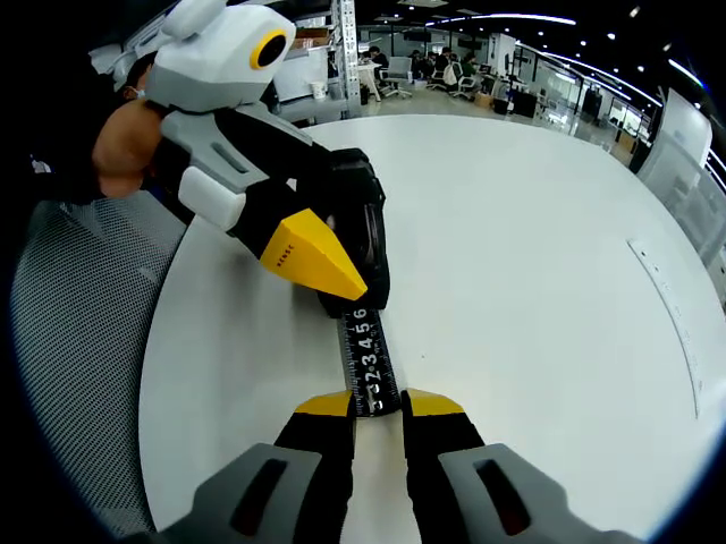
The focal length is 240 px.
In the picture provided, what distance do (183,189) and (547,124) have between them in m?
5.247

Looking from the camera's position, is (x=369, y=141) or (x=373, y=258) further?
(x=369, y=141)

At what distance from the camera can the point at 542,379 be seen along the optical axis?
4.59 inches

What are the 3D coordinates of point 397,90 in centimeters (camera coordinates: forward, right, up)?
(323.3, 46.3, 330.2)

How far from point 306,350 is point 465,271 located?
0.126 m

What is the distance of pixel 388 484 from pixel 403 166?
31.0 cm

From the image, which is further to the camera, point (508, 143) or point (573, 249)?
point (508, 143)

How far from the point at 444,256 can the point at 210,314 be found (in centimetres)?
19.3

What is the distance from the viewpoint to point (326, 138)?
35.5 centimetres

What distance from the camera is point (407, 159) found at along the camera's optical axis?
11.32 inches

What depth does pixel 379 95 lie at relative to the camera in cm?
309.7

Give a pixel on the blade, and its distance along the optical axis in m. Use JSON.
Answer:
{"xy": [365, 353], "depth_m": 0.124}

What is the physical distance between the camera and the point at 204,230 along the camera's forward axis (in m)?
0.230

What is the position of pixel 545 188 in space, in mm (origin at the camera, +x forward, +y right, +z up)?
(248, 237, 123)

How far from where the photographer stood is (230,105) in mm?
99

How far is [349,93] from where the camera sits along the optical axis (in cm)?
70.4

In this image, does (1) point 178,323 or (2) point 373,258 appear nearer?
(2) point 373,258

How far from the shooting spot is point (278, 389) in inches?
5.00
